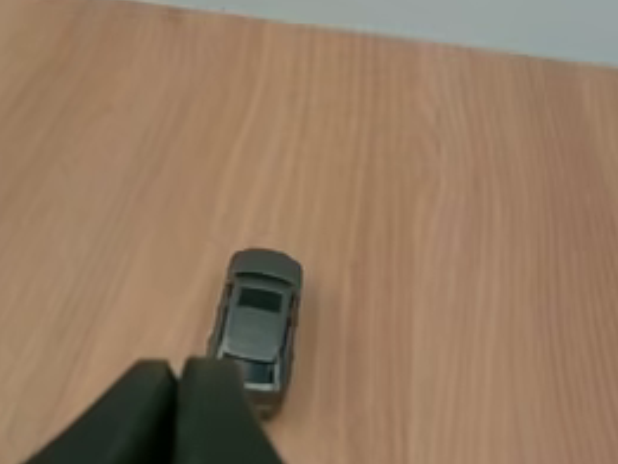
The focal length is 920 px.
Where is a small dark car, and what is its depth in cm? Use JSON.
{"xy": [252, 337], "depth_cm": 28.0}
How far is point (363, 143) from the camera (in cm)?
40.7
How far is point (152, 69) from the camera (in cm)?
44.0
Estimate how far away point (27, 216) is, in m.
0.35
